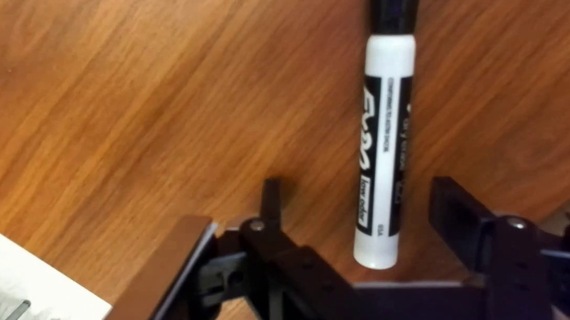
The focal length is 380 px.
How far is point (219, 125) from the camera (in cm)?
15.4
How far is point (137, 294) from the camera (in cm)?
9.0
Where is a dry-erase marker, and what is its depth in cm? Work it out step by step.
Pixel: (380, 91)
Edges: (362, 115), (408, 117)
Apparent span = sqrt((408 - 362)^2 + (117 - 115)^2) = 46 px
Actual span: about 1.6 cm
Distance = focal length * actual span / apparent span = 380 * 1.6 / 46 = 13.2 cm
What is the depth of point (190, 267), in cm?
10.0
